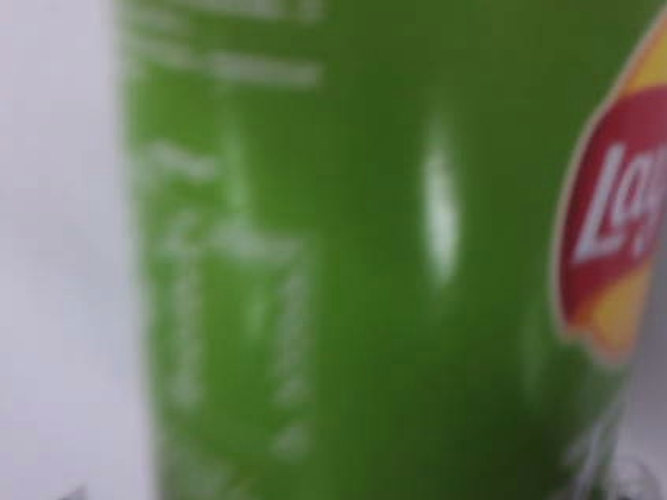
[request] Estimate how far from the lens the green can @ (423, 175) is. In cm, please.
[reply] 6.5 cm
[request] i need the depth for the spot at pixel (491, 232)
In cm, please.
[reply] 6.7 cm
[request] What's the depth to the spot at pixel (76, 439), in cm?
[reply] 18.4 cm
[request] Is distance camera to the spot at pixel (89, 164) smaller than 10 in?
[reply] Yep
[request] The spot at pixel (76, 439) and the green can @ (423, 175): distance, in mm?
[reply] 149 mm
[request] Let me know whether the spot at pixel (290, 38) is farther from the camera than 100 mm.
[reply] Nope
